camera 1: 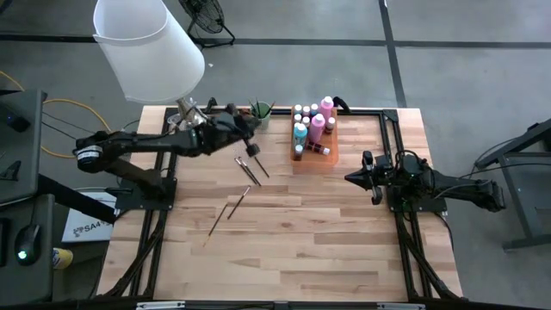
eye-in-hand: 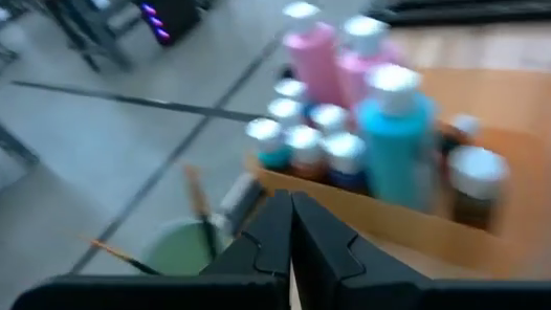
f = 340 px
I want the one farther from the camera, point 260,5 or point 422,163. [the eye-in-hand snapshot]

Point 260,5

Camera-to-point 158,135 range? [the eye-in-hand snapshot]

Roughly 210 centimeters

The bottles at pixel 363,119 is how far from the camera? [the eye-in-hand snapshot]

Roughly 24 centimeters

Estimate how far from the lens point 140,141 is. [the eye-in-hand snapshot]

Roughly 211 centimeters

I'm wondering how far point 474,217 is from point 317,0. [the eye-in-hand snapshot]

Roughly 277 centimeters

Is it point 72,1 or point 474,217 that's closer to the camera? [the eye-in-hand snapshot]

Point 474,217

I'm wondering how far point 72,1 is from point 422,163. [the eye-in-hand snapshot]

Roughly 310 centimeters

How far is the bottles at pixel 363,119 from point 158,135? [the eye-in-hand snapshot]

Roughly 202 centimeters

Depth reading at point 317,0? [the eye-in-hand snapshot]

Roughly 270 centimeters

